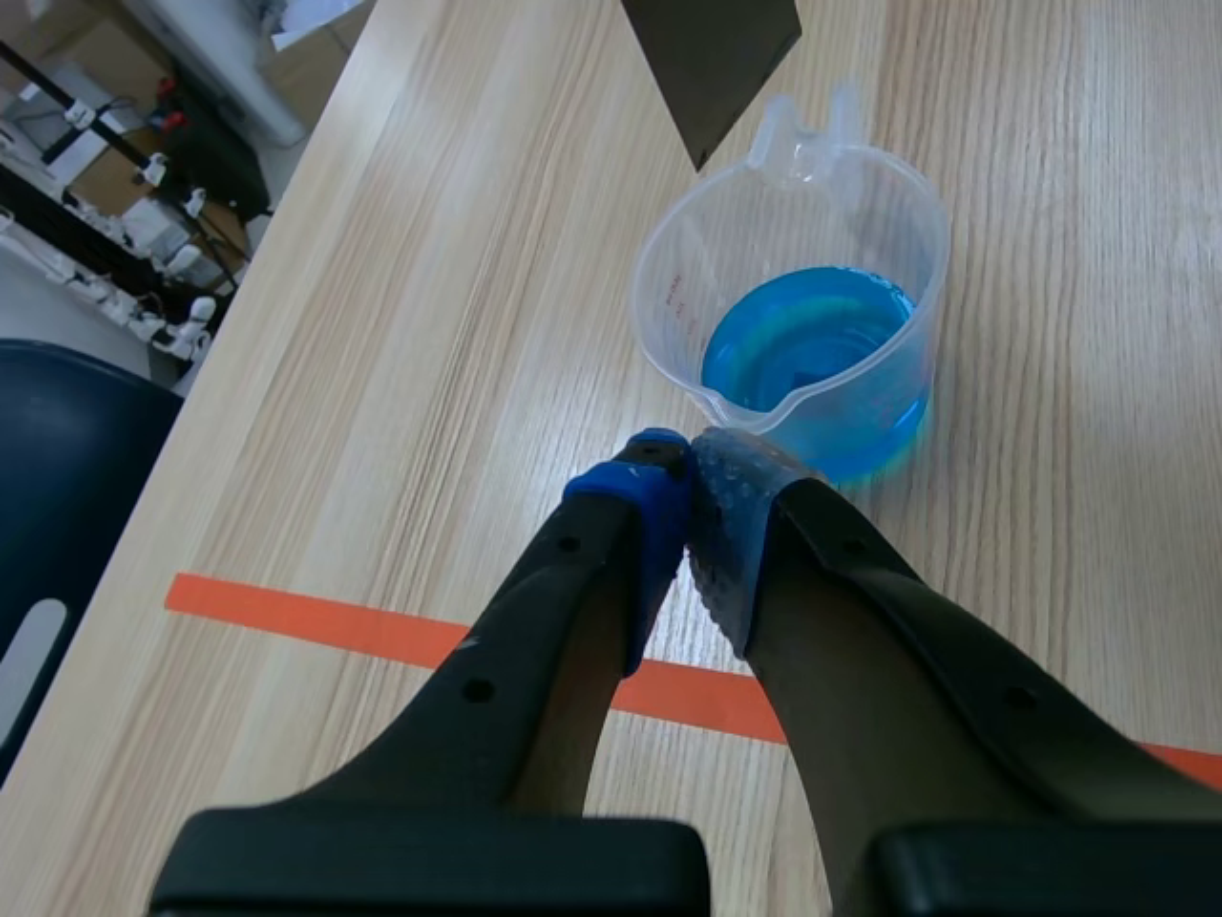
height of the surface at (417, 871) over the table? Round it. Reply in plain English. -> It's 22cm up.
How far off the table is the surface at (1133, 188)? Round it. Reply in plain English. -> Its height is 0cm.
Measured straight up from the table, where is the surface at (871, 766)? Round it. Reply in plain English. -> It's 17cm up.
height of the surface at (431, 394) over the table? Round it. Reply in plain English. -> Its height is 0cm.
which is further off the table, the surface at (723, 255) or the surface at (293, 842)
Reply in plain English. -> It's the surface at (293, 842).
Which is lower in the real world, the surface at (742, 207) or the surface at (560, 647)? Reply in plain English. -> The surface at (742, 207) is lower.
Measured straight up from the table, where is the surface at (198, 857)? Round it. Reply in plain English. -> Its height is 22cm.
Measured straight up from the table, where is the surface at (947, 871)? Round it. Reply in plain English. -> It's 21cm up.
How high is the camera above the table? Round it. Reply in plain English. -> The camera is at 26cm.
